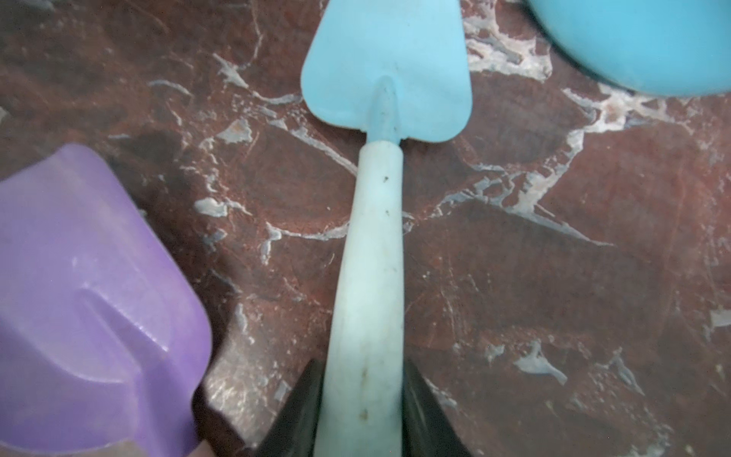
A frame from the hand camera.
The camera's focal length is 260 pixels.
**How far apart, point to point, are pixel (331, 22) and pixel (544, 88)?
a) 7.7 centimetres b) 10.9 centimetres**
b)

**How far apart, point to point, are pixel (377, 140) and pixel (535, 199)?
a) 4.8 centimetres b) 14.7 centimetres c) 25.7 centimetres d) 8.4 centimetres**
d)

**How far apart, point to point, are pixel (411, 206) and pixel (340, 129)?
a) 4.6 centimetres b) 3.2 centimetres**
a)

**Is pixel (535, 199) more distant from the camera than 20 centimetres?
a) No b) Yes**
a)

